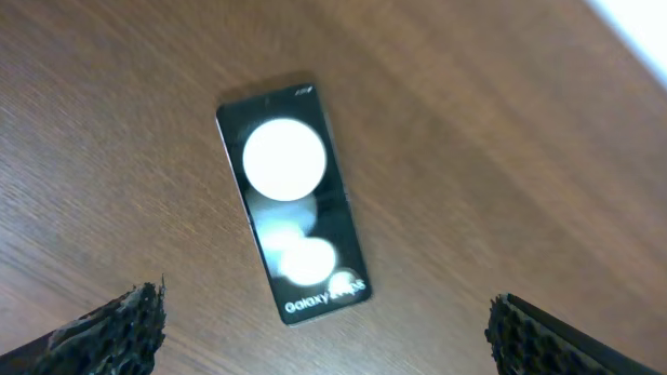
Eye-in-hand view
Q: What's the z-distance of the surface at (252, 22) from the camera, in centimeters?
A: 24.0 centimetres
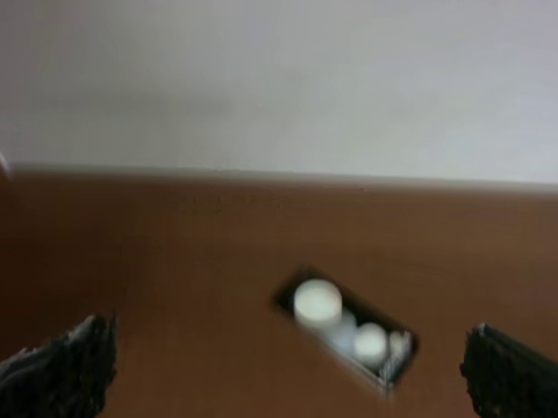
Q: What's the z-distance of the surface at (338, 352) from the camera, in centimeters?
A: 40.5 centimetres
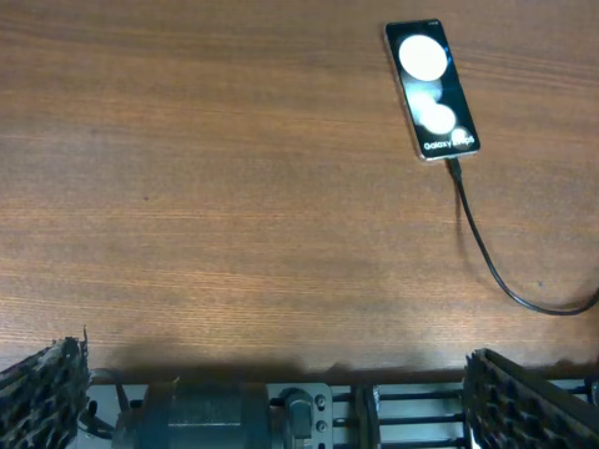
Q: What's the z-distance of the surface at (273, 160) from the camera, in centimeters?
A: 40.5 centimetres
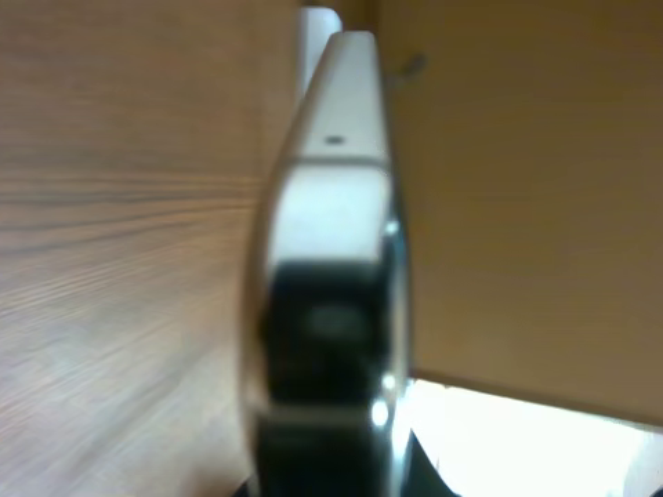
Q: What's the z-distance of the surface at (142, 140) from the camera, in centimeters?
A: 27.8 centimetres
